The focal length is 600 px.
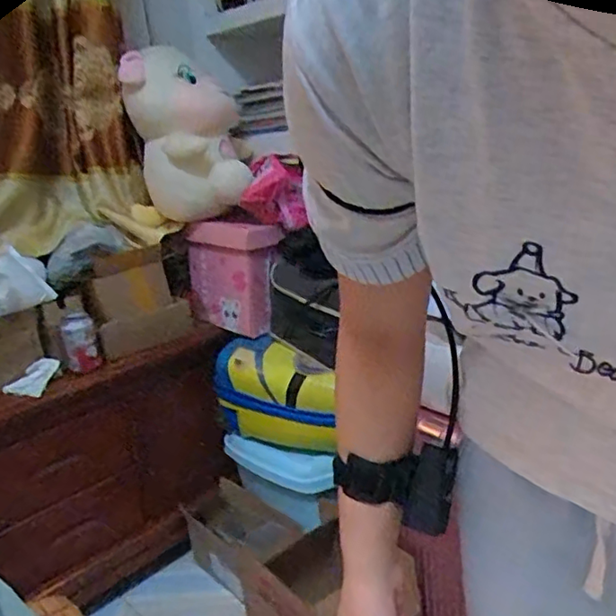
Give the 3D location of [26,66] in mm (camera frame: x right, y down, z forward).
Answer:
(-607, -521, 1288)

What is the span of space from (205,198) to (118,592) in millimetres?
964

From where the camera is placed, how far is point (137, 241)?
1.35 m

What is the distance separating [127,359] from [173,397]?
18.2cm

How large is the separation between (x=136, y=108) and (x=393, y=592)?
47.73 inches

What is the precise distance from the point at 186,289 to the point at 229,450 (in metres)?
0.40

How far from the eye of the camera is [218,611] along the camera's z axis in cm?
136.8

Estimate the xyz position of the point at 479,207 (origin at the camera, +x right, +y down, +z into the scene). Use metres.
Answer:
(0.072, -0.042, 0.252)

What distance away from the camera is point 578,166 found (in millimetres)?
215

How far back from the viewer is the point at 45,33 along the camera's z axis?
1302 millimetres

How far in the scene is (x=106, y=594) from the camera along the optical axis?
139.7 cm

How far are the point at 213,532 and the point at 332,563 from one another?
0.37 meters

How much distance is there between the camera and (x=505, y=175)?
0.23 metres

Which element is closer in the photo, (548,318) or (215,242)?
(548,318)

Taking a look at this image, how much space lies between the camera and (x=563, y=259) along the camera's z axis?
24.7 centimetres

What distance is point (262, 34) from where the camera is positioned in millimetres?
1609

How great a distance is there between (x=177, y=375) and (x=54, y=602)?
0.74 m

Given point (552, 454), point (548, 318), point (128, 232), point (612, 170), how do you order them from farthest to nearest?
point (128, 232) → point (552, 454) → point (548, 318) → point (612, 170)

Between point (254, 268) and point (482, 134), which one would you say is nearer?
point (482, 134)

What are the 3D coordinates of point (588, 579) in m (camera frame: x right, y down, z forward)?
(0.189, 0.183, 0.403)

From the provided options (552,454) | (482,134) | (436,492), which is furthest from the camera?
(436,492)

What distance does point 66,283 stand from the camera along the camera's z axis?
1237 millimetres

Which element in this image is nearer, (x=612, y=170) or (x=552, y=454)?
(x=612, y=170)
